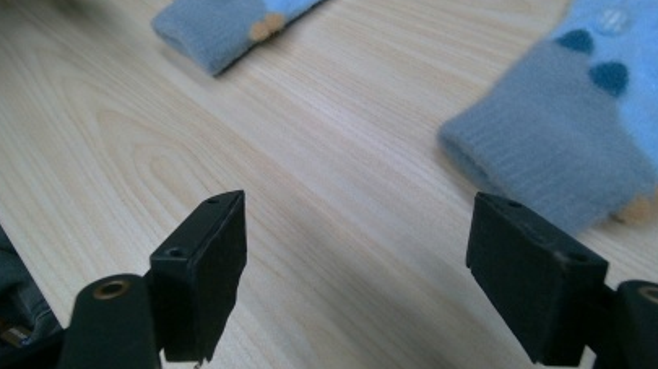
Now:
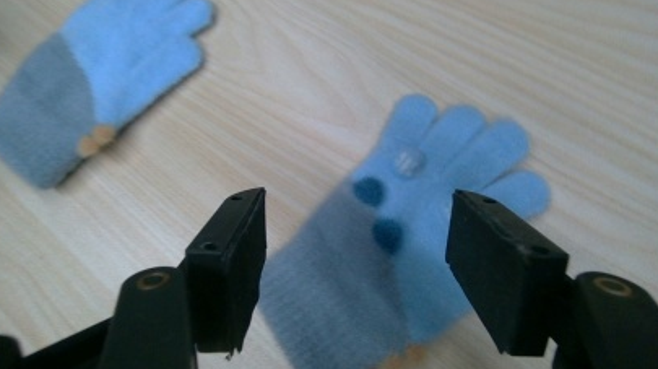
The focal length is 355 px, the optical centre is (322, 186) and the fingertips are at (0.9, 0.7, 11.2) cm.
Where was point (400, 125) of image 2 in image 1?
out of view
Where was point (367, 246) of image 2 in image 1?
[586, 90]
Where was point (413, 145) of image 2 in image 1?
[615, 6]
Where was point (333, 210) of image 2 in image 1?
[535, 62]
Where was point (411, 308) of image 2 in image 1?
[655, 148]
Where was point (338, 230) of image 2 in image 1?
[544, 80]
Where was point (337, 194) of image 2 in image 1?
[535, 50]
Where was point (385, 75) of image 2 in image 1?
out of view
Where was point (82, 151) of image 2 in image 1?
[253, 35]
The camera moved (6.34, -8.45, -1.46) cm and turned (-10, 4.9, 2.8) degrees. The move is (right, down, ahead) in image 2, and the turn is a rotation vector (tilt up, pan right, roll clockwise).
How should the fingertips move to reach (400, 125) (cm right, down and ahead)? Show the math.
Match in image 1: out of view, so can't triangulate
Depth ~ 15.8 cm
Right of the camera = (x - centre x) * depth / focal length = (400 - 322) * 15.8 / 355 = 3.5 cm
Down from the camera = (y - centre y) * depth / focal length = (125 - 186) * 15.8 / 355 = -2.7 cm
From the fingertips = (right, down, depth) - fingertips = (3.5, -2.7, 15.8) - (0.9, 0.7, 11.2) = (2.6, -3.4, 4.6) cm
Between the fingers? no
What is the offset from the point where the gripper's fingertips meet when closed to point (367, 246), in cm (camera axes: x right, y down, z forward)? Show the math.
Match in image 1: (586, 90)
Lens distortion: small
With the camera's turn undone = (586, 90) rotated by (10, -4.9, -2.8) degrees = (551, 15)
Disparity in y = 15 - 246 = -231 px
Pixels from centre = 15 - 186 = -171 px
Depth = (focal length * move down - pixels from centre * move ahead) / disparity = (355 * (-8.45) - (-171) * (-1.46)) / (-231) = (-2999.75 - 249.66) / (-231) = -3249.41 / (-231) = 14.1 cm
Right of the camera = (x - centre x) * depth / focal length = (367 - 322) * 14.1 / 355 = 1.8 cm
Down from the camera = (y - centre y) * depth / focal length = (246 - 186) * 14.1 / 355 = 2.4 cm
From the fingertips = (right, down, depth) - fingertips = (1.8, 2.4, 14.1) - (0.9, 0.7, 11.2) = (0.9, 1.7, 2.9) cm
Between the fingers? no
